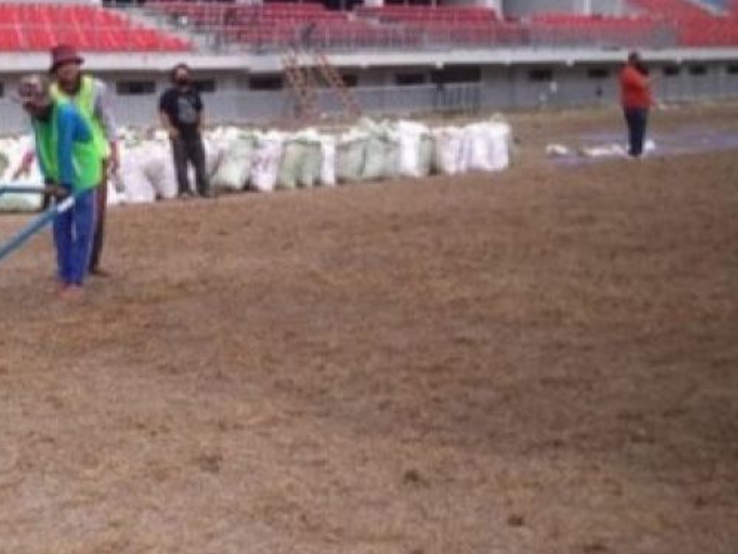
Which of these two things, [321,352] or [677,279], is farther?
[677,279]

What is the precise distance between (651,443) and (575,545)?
3.87 feet

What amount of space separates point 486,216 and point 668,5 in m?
41.8

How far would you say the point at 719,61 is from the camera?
162 ft

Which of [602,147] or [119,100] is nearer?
[602,147]

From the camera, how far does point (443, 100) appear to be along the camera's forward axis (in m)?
38.2

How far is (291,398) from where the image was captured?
235 inches

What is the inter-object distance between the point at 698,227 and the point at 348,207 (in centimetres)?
413

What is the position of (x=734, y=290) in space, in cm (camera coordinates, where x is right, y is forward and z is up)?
(227, 846, -7)

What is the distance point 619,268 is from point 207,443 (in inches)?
192

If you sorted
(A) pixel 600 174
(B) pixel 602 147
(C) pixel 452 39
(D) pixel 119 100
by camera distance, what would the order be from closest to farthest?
(A) pixel 600 174 < (B) pixel 602 147 < (D) pixel 119 100 < (C) pixel 452 39

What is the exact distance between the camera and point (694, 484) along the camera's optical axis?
471 centimetres

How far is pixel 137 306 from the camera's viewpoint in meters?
8.36

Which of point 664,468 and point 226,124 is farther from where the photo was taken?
point 226,124

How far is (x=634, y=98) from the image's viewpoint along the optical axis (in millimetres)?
20059

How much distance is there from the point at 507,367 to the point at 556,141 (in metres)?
21.3

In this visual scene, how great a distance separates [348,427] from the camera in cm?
551

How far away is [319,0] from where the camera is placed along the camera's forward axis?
43.7 m

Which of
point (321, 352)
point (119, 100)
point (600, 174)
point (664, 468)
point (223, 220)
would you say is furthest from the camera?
point (119, 100)

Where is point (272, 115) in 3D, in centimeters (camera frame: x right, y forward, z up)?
(-251, 3284, 423)

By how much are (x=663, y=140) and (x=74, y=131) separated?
806 inches

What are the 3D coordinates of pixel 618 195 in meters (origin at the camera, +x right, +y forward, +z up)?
(2.72, 14.57, 0.93)

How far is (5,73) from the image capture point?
96.3 ft
